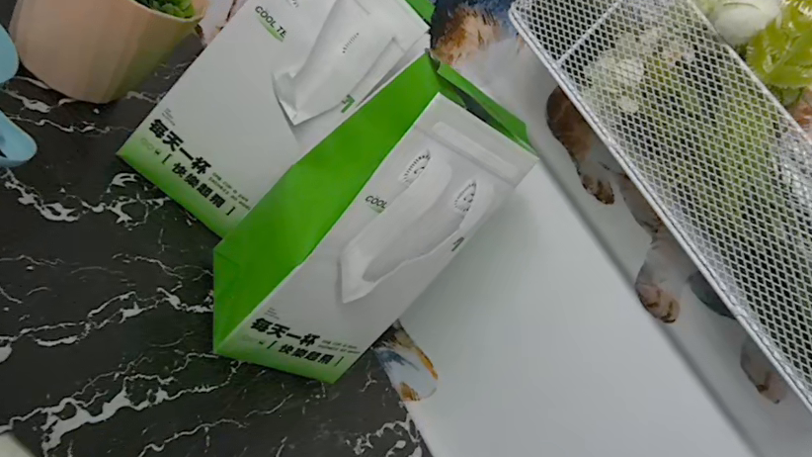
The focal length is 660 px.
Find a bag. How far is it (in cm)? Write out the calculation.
Pixel: (362, 224)
Endpoints: (294, 166), (424, 289)
Size in pixels = sqrt((424 - 294)**2 + (289 - 166)**2) = 179 px
Real size ~ 13.7 cm
Distance = focal length * real size / size in pixels = 660 * 13.7 / 179 = 50.5 cm
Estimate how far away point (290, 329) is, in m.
0.506
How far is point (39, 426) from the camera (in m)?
0.385
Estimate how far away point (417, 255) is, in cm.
49.5
